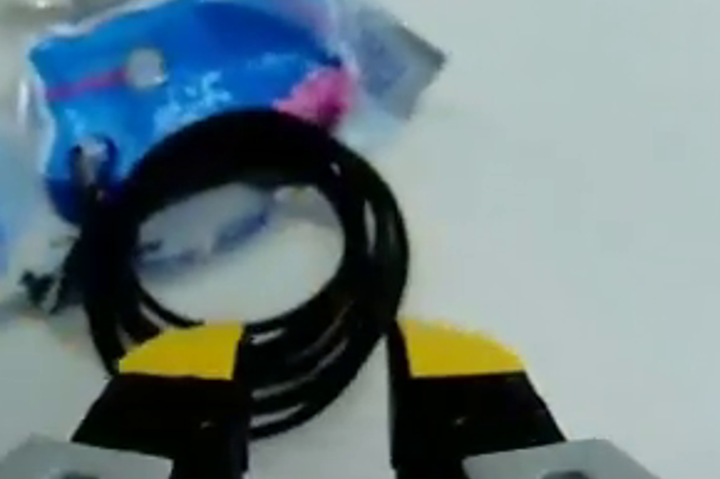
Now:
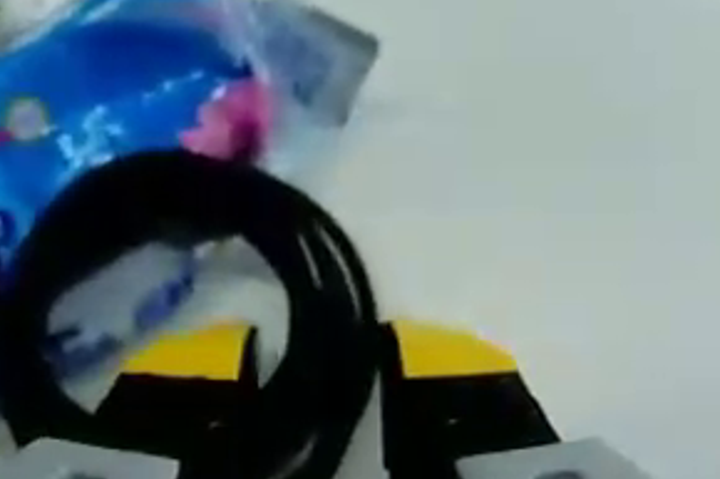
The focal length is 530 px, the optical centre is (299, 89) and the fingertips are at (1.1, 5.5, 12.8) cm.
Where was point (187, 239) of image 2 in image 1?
[269, 182]
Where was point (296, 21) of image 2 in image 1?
[382, 30]
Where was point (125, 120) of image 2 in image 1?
[229, 82]
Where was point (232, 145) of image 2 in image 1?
[318, 115]
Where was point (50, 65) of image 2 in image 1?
[171, 28]
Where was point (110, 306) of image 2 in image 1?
[195, 227]
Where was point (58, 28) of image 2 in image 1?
out of view
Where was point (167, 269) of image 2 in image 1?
[249, 204]
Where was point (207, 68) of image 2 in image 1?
[304, 53]
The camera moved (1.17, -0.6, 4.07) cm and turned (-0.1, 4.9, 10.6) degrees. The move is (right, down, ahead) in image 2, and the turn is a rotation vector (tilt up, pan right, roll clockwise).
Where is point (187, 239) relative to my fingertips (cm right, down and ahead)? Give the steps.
Same point in image 1: (269, 182)
Lens distortion: too large to triangulate
Depth ≈ 14.4 cm
Right of the camera ≈ -3.2 cm
Down from the camera ≈ 4.3 cm
From the fingertips = (right, down, depth) - fingertips = (-3.2, 4.3, 14.4) - (1.1, 5.5, 12.8) = (-4.3, -1.2, 1.6) cm
Would the fingertips close on that exact spot? no
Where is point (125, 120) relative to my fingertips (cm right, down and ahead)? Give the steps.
Same point in image 1: (229, 82)
Lens distortion: too large to triangulate
Depth ≈ 16.4 cm
Right of the camera ≈ -5.6 cm
Down from the camera ≈ 1.0 cm
From the fingertips = (right, down, depth) - fingertips = (-5.6, 1.0, 16.4) - (1.1, 5.5, 12.8) = (-6.7, -4.5, 3.6) cm
Would the fingertips close on that exact spot? no
